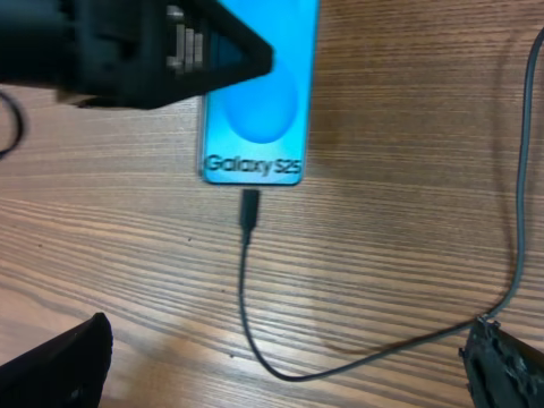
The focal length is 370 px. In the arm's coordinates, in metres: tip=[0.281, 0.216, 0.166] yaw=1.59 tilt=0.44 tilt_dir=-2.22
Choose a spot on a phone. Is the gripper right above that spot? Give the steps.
Phone: pixel (255, 112)
Spot straight below the gripper: (376, 215)
Offset right in the picture ≈ -0.063 m
Offset up in the picture ≈ 0.067 m
Picture right, in the arm's axes = (cos(yaw), sin(yaw)) = (cos(1.59), sin(1.59)) = (-0.019, 1.000)
Picture up, in the arm's axes = (-sin(yaw), cos(yaw)) = (-1.000, -0.019)
Move = offset right × picture right + offset up × picture up = -0.063 × (-0.019, 1.000) + 0.067 × (-1.000, -0.019) = (-0.066, -0.064) m
Goal = tip + move = (0.281, 0.216) + (-0.066, -0.064) = (0.215, 0.152) m
Distance to move = √((-0.066)² + (-0.064)²) = 0.092 m
Lined up (within 0.02 m)? 0.092 ≥ 0.02, so no
